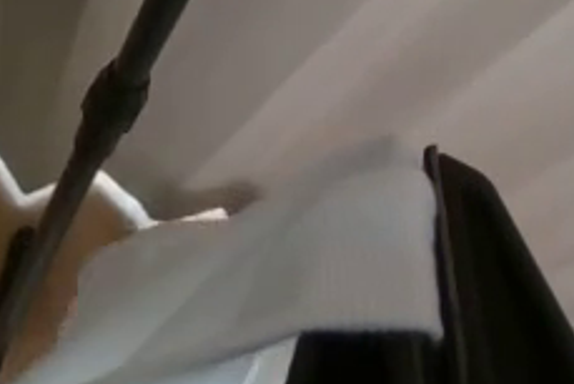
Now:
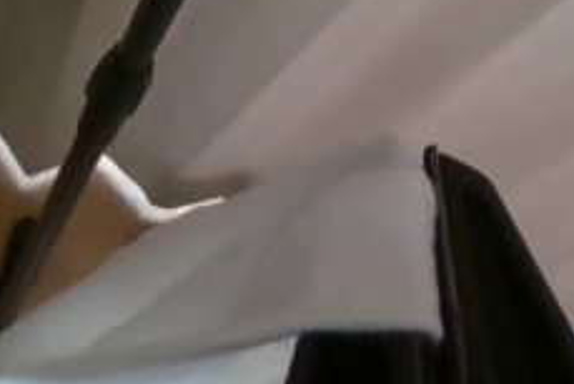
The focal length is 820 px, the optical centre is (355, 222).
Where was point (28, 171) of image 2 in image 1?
[25, 189]
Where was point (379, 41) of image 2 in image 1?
[376, 51]
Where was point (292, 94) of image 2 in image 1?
[290, 103]
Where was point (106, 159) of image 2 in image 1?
[103, 174]
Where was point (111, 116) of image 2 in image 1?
[108, 132]
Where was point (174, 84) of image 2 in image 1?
[172, 94]
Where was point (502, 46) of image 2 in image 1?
[499, 55]
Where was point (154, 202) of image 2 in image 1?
[153, 215]
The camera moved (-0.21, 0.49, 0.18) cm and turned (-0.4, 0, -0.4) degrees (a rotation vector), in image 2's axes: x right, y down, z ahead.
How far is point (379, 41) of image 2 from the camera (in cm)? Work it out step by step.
Match in image 1: (376, 51)
Lens distortion: small
Corrected for the turn = (376, 51) rotated by (0.4, 0, 0.4) degrees = (377, 45)
Parallax in y = 45 - 41 = 4 px, too small to triangulate
Depth ≈ 88.9 cm
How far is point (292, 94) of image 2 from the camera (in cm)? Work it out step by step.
Match in image 1: (290, 103)
Lens distortion: small
Corrected for the turn = (290, 103) rotated by (0.4, 0, 0.4) degrees = (291, 97)
Parallax in y = 97 - 94 = 3 px, too small to triangulate
Depth ≈ 100.7 cm
